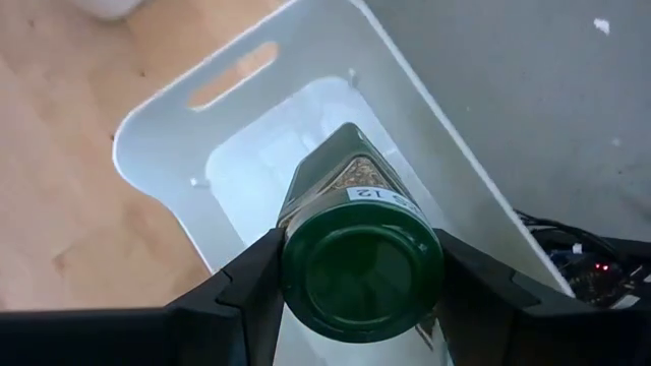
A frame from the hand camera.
sensor-to-green-lidded spice jar at (361, 268) distance	0.09 m.
the spot at (117, 29) rearward offset from the spot at (163, 123)	0.08 m.
nearer the camera, the spot at (279, 107) or the spot at (381, 292)	The spot at (381, 292).
sensor-to-spot at (150, 230) distance	0.24 m.
the spot at (441, 66) or the spot at (154, 20) farther away	The spot at (441, 66).
Euclidean the spot at (441, 66)–the spot at (117, 29)	1.00 m.
